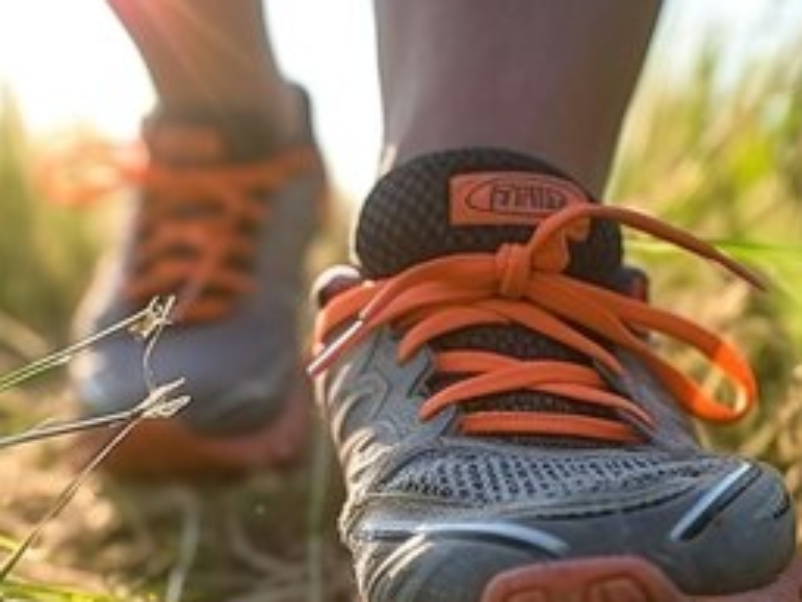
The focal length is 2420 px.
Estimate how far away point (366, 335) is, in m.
0.607
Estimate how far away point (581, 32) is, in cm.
59.7
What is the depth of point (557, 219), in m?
0.581
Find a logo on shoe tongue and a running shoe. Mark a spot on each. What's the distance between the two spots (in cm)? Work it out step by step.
Logo on shoe tongue: at (510, 198), depth ≈ 58.8 cm
Running shoe: at (541, 456), depth ≈ 56.2 cm
Difference across the image ≈ 6.5 cm
Depth difference = 58.8 − 56.2 = 2.6 cm
Total distance = √(difference across the image² + depth difference²) = √(6.5² + 2.6²) = 7.0 cm
